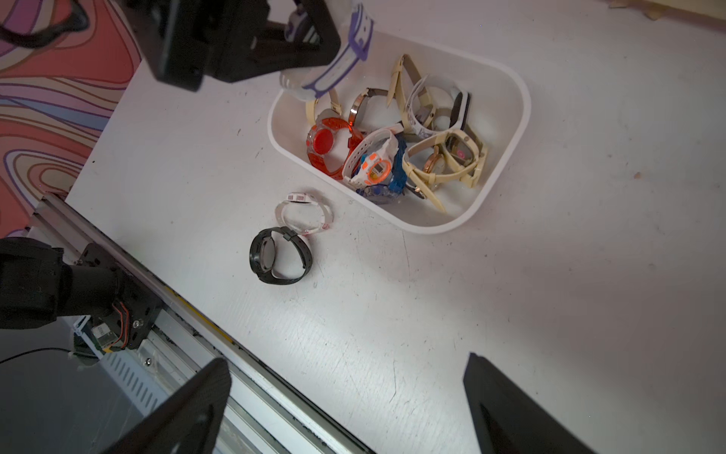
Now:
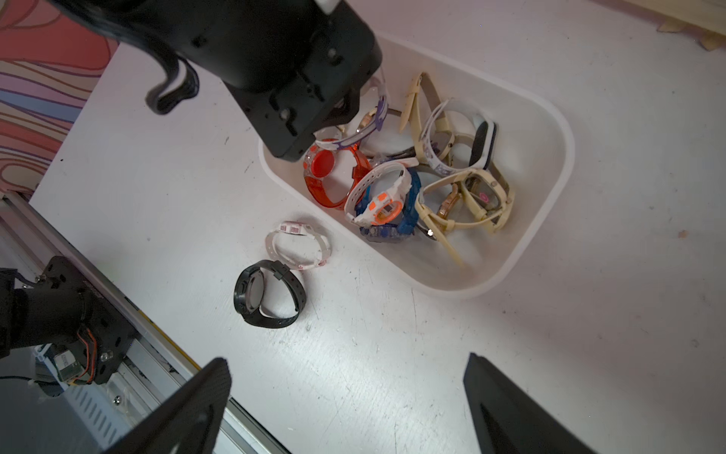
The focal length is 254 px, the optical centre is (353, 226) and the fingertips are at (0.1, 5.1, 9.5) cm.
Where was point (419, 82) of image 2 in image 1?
[401, 62]
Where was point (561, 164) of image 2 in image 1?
[519, 115]
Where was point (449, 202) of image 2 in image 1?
[431, 162]
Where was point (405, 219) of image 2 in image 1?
[395, 179]
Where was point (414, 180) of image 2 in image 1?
[400, 144]
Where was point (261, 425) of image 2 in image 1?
[276, 373]
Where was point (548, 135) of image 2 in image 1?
[511, 97]
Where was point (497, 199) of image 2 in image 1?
[471, 153]
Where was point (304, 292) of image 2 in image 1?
[310, 253]
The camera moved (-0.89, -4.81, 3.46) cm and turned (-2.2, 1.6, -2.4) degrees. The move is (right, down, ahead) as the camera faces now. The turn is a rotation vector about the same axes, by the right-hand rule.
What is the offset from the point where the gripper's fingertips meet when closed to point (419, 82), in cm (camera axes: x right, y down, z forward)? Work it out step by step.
Match in image 1: (401, 62)
Lens distortion: small, but non-square pixels can throw off triangulation
Estimated depth ≈ 24.3 cm
Right of the camera ≈ 6.3 cm
Down from the camera ≈ -12.8 cm
From the fingertips = (right, down, depth) - fingertips = (6.3, -12.8, 24.3) - (0.1, 5.1, 9.5) = (6.2, -17.9, 14.8) cm
Between the fingers? no
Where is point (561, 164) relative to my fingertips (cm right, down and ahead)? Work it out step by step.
Match in image 1: (519, 115)
Lens distortion: small, but non-square pixels can throw off triangulation
Estimated depth ≈ 18.3 cm
Right of the camera ≈ 15.0 cm
Down from the camera ≈ -4.2 cm
From the fingertips = (right, down, depth) - fingertips = (15.0, -4.2, 18.3) - (0.1, 5.1, 9.5) = (14.9, -9.3, 8.8) cm
Between the fingers? no
